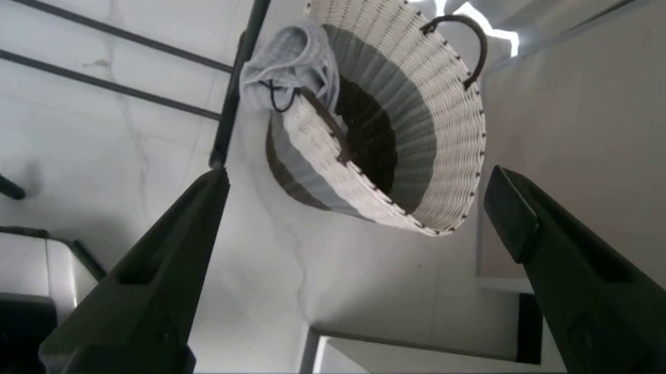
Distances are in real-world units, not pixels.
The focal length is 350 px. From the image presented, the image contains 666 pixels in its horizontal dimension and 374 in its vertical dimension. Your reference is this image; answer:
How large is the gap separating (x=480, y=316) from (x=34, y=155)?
136.1 centimetres

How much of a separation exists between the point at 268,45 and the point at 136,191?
57.8cm

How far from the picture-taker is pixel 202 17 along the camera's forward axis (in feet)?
3.194

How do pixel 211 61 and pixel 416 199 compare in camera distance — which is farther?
pixel 211 61

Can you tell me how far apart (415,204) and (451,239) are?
0.475 metres

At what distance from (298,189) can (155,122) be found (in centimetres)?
40.7

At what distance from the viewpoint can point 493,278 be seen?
113.4 centimetres

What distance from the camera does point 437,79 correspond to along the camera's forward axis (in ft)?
2.417

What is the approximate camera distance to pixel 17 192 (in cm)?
72.7

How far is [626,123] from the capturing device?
90.1 centimetres

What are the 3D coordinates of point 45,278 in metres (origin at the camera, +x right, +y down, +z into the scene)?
(-0.464, 0.148, 0.553)

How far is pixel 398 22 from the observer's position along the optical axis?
0.702 metres

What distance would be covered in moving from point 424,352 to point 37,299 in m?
0.880

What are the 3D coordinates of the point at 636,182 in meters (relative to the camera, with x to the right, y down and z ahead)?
(0.755, -0.012, 0.851)

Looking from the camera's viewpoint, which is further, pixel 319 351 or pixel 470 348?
pixel 470 348

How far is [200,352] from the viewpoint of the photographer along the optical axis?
2.787 feet

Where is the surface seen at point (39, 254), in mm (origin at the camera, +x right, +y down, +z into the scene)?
(-474, 109, 551)

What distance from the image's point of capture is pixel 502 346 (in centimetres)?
119.8

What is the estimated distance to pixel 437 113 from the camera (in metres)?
0.786

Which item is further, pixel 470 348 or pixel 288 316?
pixel 470 348

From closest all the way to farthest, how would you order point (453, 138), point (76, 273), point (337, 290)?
point (76, 273) → point (453, 138) → point (337, 290)

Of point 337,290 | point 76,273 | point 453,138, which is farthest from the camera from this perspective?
point 337,290

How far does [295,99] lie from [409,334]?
2.778 ft
